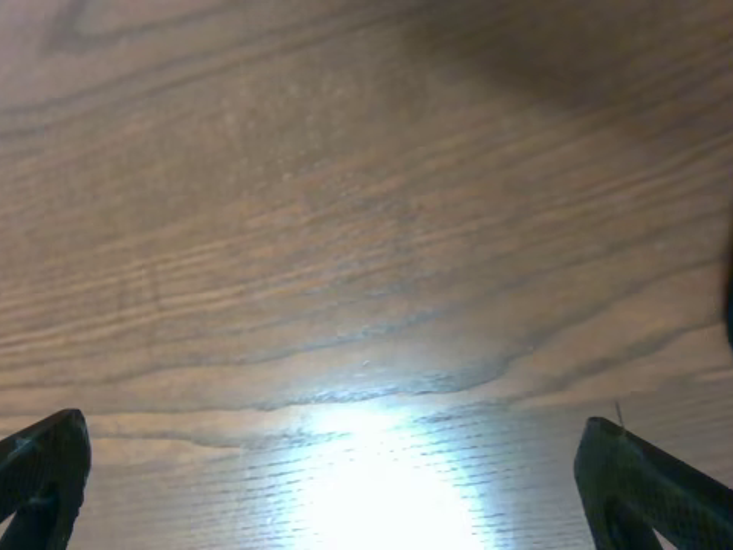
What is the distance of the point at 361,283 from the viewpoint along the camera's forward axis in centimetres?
24.3

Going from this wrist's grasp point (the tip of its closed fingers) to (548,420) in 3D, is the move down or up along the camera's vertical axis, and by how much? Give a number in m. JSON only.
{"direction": "down", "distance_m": 0.033}

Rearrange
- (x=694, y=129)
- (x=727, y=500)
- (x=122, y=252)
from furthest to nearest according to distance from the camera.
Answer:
(x=122, y=252)
(x=694, y=129)
(x=727, y=500)

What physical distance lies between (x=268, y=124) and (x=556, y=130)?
13.5cm

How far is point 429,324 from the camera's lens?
0.24 metres

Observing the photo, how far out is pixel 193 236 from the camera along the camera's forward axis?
257mm

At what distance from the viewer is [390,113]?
234 mm

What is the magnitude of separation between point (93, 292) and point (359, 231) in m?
0.16

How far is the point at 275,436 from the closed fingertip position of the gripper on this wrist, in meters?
0.18

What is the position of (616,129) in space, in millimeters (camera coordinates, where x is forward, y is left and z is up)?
(218, -106, 62)

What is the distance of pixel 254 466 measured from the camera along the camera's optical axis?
0.26 m

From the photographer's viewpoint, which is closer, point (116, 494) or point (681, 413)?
point (681, 413)

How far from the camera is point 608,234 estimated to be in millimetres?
222

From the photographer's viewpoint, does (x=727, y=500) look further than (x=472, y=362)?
No

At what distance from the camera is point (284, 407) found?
0.26 metres

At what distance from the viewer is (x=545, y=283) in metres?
0.23

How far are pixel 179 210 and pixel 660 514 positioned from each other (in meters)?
0.24

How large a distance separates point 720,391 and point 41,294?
347 mm

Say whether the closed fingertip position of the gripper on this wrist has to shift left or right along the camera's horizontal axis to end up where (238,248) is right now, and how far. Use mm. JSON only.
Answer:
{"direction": "left", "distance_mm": 59}

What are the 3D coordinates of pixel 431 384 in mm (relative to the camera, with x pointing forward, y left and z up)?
(241, -31, -52)

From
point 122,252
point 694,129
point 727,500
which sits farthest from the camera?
point 122,252

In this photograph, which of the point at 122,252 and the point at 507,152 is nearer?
the point at 507,152

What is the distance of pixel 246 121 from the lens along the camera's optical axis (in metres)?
0.25

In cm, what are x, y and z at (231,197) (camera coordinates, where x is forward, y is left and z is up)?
(25.1, 7.0, 4.0)

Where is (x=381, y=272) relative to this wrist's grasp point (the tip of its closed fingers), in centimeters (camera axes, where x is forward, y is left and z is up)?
(14.6, -1.3, 3.6)

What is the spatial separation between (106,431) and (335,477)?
13.7 cm
